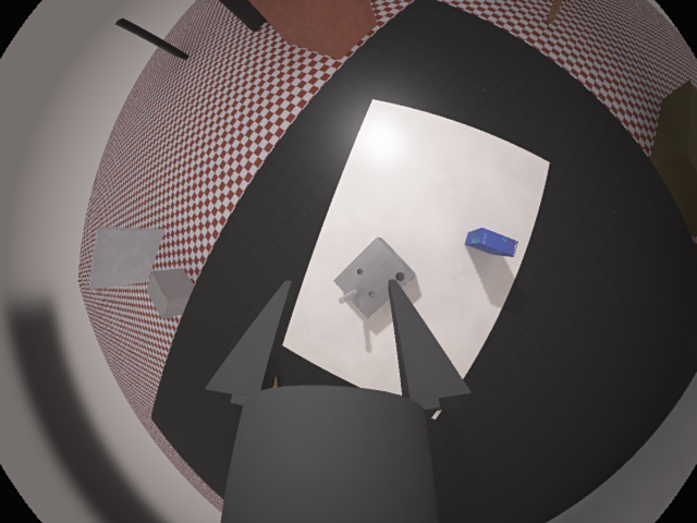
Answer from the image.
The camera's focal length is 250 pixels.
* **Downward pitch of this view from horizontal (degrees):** 72
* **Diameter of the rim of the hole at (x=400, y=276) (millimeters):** 11
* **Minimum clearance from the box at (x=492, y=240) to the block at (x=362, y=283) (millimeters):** 77
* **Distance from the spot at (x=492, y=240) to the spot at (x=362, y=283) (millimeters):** 166
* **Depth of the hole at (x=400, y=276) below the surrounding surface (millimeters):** 13
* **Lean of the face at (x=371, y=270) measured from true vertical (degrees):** 90
